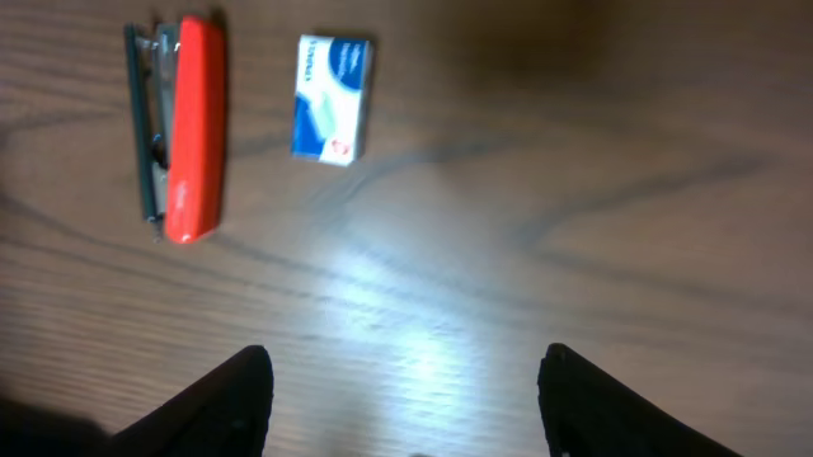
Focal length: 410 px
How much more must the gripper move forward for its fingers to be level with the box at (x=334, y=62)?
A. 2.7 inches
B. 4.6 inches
B. 4.6 inches
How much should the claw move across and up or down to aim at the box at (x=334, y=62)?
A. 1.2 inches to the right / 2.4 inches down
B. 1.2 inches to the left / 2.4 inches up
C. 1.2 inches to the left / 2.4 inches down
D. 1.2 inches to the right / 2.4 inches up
B. 1.2 inches to the left / 2.4 inches up
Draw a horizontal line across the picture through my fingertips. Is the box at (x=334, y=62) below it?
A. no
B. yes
A. no
